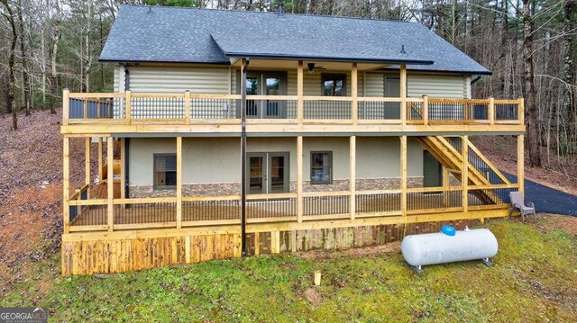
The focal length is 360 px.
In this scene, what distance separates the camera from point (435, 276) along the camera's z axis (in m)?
9.24

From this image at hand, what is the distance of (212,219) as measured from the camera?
10.3 metres

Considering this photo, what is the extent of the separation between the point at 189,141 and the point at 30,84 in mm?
23177

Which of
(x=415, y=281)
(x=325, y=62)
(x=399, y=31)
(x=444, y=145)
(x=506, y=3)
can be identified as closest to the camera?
(x=415, y=281)

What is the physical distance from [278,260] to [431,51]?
11.4 m

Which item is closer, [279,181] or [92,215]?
[92,215]

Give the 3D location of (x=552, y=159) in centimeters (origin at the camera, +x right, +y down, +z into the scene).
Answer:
(1609, -11, 2212)

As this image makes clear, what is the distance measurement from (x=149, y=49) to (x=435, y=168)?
11944 mm

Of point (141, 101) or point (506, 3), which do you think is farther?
point (506, 3)

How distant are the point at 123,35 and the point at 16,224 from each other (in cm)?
746

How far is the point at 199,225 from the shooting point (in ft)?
33.1

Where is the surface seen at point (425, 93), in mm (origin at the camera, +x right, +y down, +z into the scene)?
(5679, -2849, 15078)

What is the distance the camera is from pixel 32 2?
24.1 metres

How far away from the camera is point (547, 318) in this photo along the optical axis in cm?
798

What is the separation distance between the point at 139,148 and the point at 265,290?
273 inches

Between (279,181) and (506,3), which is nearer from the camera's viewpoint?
(279,181)

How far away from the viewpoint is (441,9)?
103 ft

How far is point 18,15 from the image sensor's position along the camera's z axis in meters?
21.6

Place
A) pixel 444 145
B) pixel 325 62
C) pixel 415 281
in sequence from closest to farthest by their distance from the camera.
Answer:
pixel 415 281, pixel 325 62, pixel 444 145

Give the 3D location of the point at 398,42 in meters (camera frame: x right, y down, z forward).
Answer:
(4.77, -5.14, 15.66)

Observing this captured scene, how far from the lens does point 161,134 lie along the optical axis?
989 centimetres

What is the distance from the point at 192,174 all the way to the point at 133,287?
5.03 metres

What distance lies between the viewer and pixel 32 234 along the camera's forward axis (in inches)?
448
